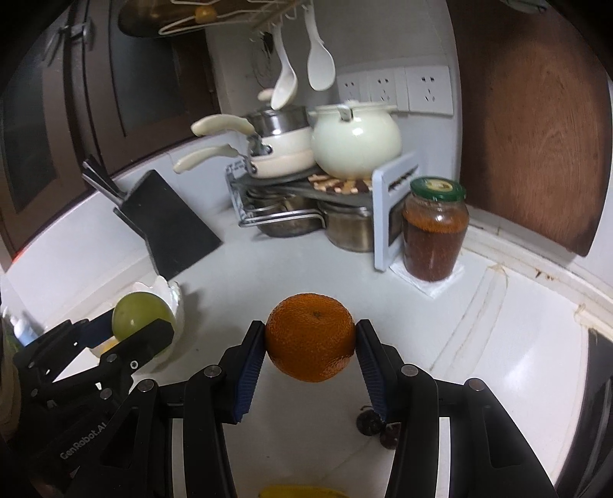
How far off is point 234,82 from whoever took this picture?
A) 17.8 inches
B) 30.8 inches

A)

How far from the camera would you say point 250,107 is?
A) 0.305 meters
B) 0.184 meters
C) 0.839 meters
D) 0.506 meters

D)

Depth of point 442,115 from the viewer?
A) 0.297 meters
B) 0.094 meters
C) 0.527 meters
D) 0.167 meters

A)

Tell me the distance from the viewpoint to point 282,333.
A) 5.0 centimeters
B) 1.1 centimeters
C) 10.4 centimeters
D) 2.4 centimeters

C)

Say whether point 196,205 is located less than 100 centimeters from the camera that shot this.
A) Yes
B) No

A)

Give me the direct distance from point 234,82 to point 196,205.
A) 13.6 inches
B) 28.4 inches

A)

